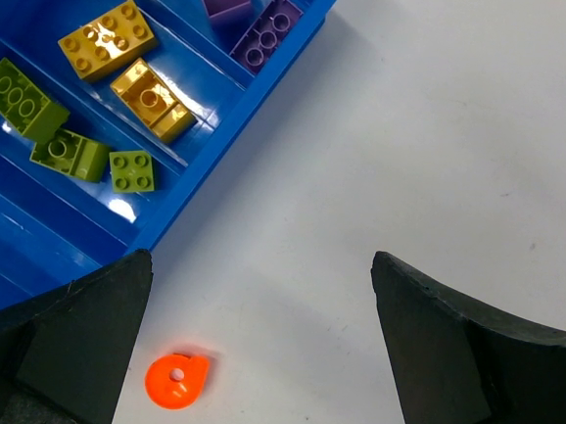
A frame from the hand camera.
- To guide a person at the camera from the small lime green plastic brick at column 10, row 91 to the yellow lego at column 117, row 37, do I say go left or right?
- right
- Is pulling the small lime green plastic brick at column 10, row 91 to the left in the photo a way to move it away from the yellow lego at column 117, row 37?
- yes
